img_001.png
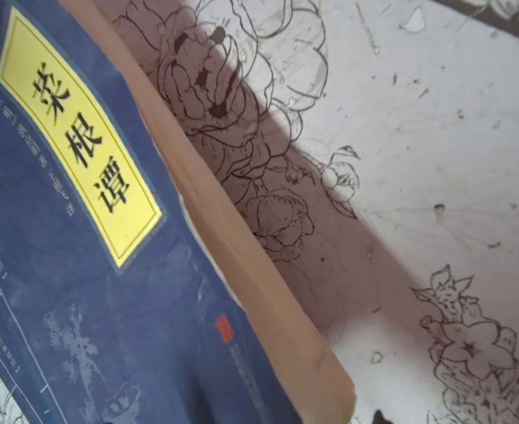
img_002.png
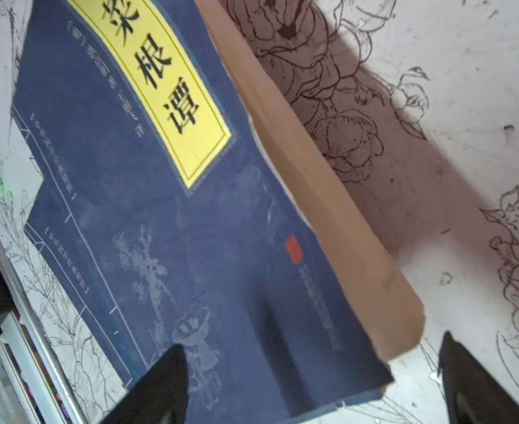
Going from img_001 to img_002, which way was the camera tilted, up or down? down
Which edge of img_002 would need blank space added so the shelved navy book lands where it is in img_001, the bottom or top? top
